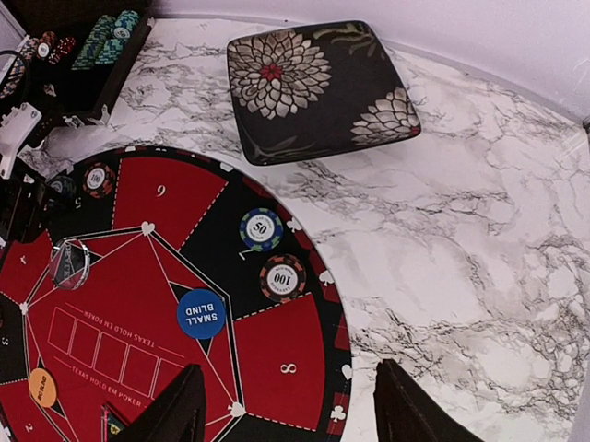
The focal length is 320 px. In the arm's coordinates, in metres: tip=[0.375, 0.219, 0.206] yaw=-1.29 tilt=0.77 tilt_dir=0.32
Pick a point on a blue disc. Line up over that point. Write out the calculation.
Blue disc: pixel (201, 310)
Where the gripper would land: (297, 340)
Error right in the picture: about -0.090 m
Error up in the picture: about 0.027 m
Picture right, in the arm's axes = (cos(yaw), sin(yaw)) = (cos(-1.29), sin(-1.29)) = (0.277, -0.961)
Picture up, in the arm's axes = (-sin(yaw), cos(yaw)) = (0.961, 0.277)
Move = error right * picture right + error up * picture up = -0.090 * (0.277, -0.961) + 0.027 * (0.961, 0.277) = (0.001, 0.094) m
Goal = tip + move = (0.375, 0.219) + (0.001, 0.094) = (0.376, 0.313) m
Length of the move = sqrt(0.001^2 + 0.094^2) = 0.094 m
Lined up before the move (within 0.02 m)? 0.094 >= 0.02, so no
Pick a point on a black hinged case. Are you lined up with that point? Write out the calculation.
Black hinged case: pixel (87, 92)
Where the gripper would land: (297, 340)
Error right in the picture: about -0.279 m
Error up in the picture: about 0.298 m
Picture right, in the arm's axes = (cos(yaw), sin(yaw)) = (cos(-1.29), sin(-1.29)) = (0.277, -0.961)
Picture up, in the arm's axes = (-sin(yaw), cos(yaw)) = (0.961, 0.277)
Move = error right * picture right + error up * picture up = -0.279 * (0.277, -0.961) + 0.298 * (0.961, 0.277) = (0.209, 0.351) m
Goal = tip + move = (0.375, 0.219) + (0.209, 0.351) = (0.584, 0.570) m
Length of the move = sqrt(0.209^2 + 0.351^2) = 0.409 m
Lined up (within 0.02 m)? 0.409 >= 0.02, so no
